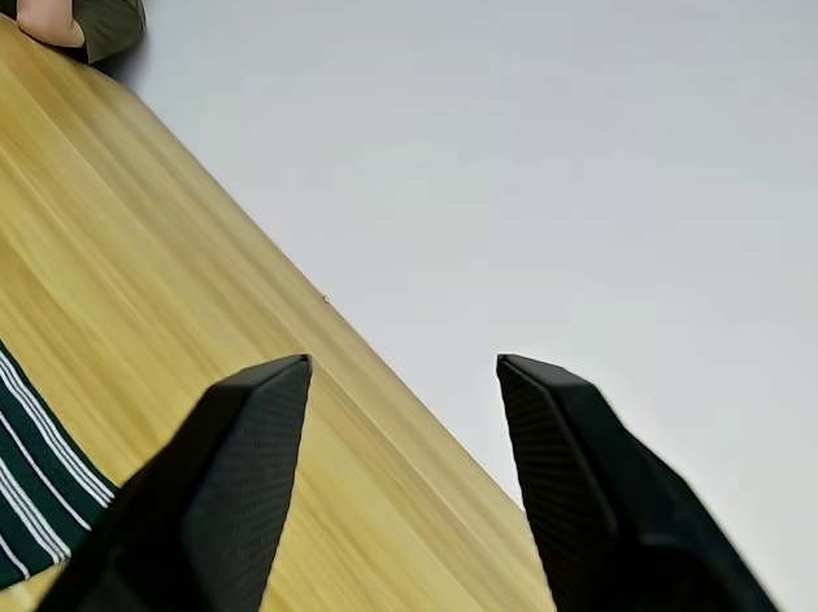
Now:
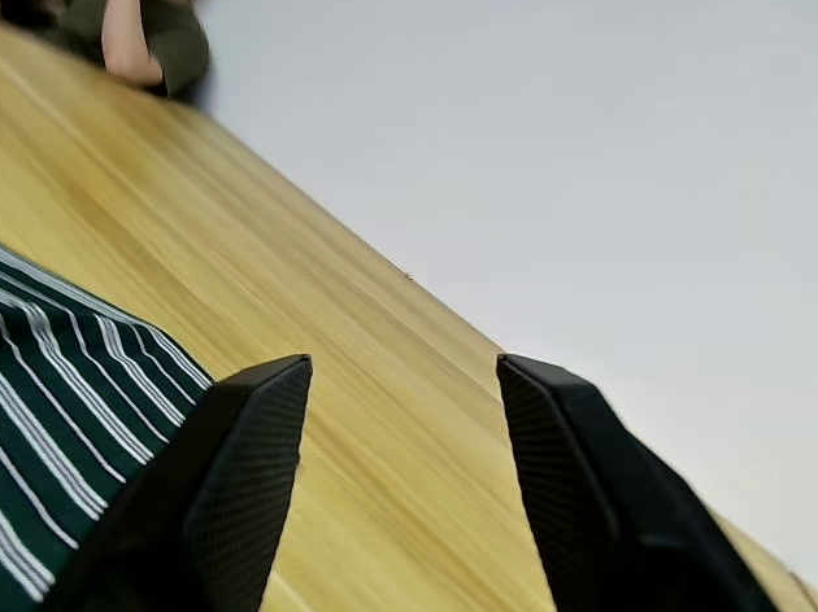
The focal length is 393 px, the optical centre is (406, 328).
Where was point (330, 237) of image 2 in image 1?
[245, 248]
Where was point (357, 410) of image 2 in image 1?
hidden
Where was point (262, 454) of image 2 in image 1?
on the gripper
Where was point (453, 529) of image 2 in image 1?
[311, 591]
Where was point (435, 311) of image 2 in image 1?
[346, 340]
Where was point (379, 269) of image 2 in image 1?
[294, 288]
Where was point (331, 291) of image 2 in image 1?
[232, 308]
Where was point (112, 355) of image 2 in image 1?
out of view
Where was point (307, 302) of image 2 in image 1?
[198, 319]
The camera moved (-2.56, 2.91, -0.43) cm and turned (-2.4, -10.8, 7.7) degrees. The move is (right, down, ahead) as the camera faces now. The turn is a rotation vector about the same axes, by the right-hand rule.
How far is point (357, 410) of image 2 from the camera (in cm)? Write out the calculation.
Match in image 1: hidden, so can't triangulate
Depth ~ 38.1 cm
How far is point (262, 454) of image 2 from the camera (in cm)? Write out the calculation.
Match in image 1: it moves with the camera, so can't triangulate
Depth ~ 7.5 cm
